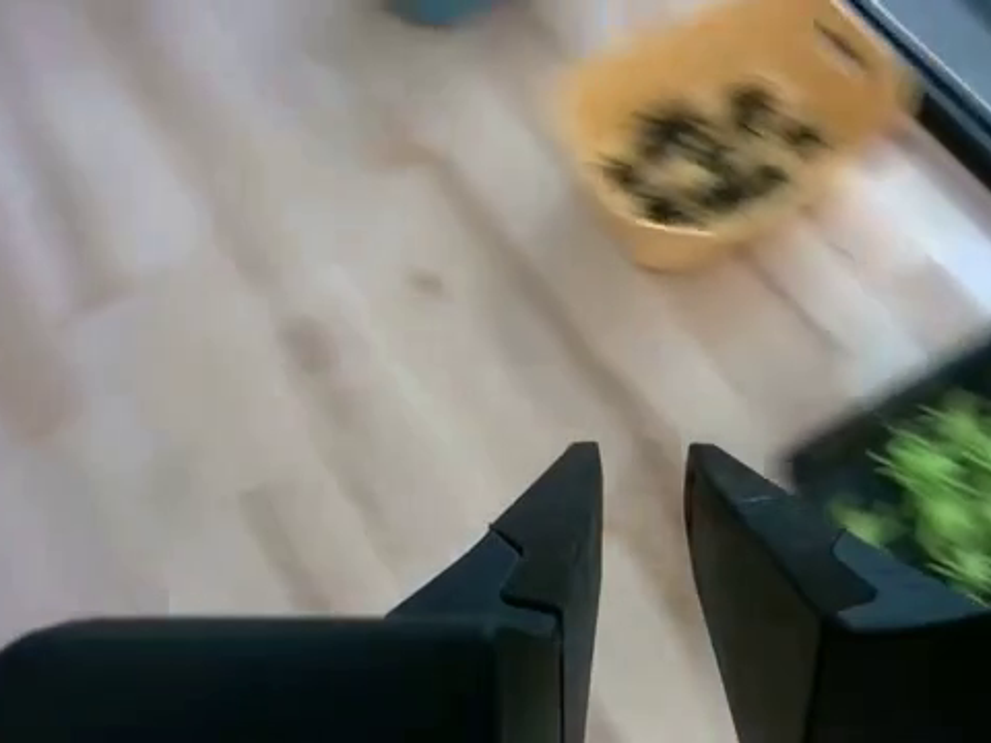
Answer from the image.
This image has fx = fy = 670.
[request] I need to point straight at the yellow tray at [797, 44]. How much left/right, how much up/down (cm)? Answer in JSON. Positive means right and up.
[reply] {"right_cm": 9.8, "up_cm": 9.2}
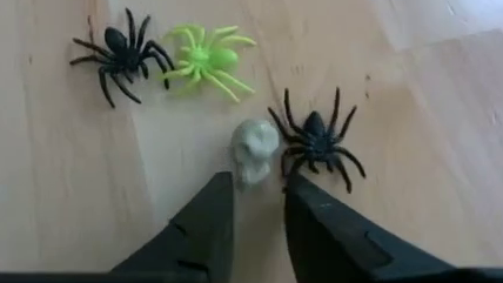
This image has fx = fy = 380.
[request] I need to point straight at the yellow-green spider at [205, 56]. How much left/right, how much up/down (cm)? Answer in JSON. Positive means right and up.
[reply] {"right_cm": -1.9, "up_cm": 3.6}
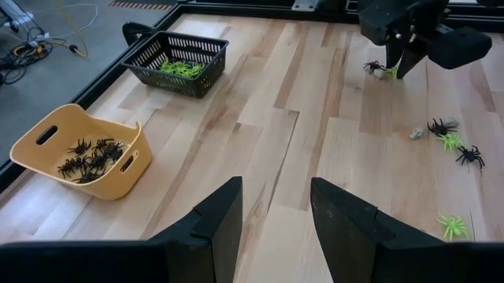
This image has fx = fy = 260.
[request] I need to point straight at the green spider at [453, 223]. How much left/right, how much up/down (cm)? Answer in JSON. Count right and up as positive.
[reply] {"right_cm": 19.9, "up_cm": -11.4}
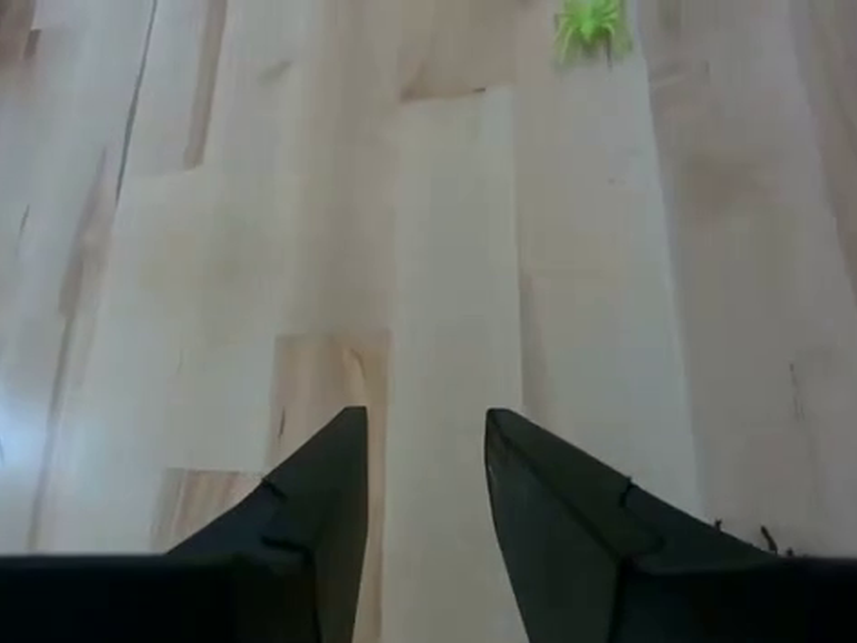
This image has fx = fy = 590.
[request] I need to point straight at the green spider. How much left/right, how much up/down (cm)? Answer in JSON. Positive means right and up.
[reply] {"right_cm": 6.7, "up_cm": 8.5}
